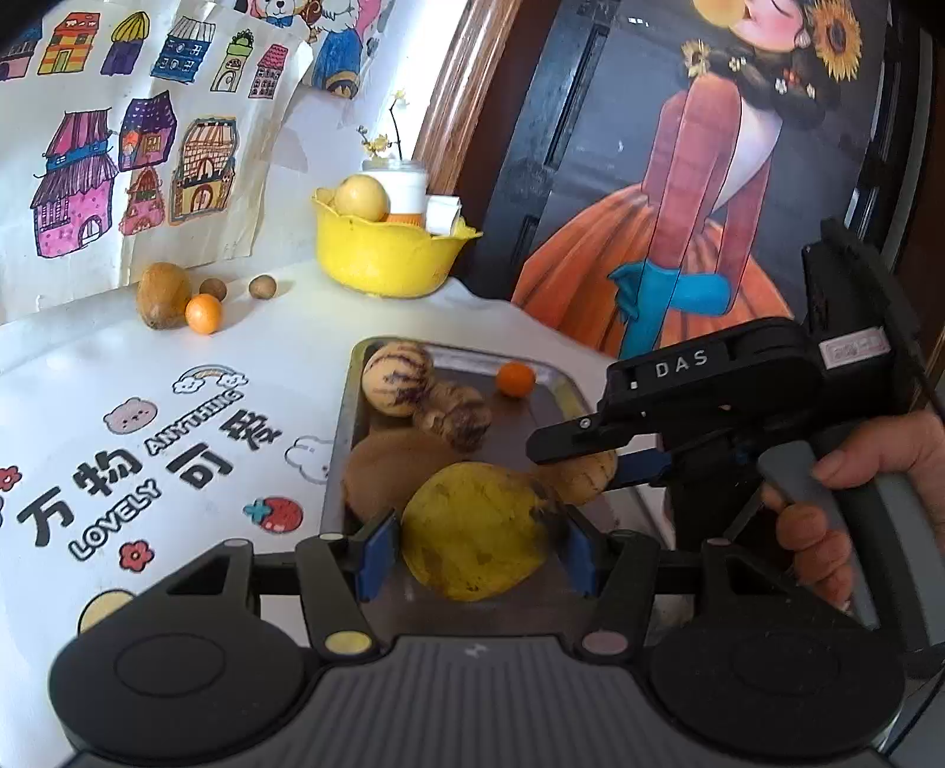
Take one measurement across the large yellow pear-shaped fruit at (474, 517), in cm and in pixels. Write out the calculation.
True size ≈ 4.4 cm
Edge pixels: (474, 462), (474, 601)
Apparent size = 601 - 462 = 139 px
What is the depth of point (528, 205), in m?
0.753
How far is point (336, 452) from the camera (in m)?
0.245
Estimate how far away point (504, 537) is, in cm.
12.3
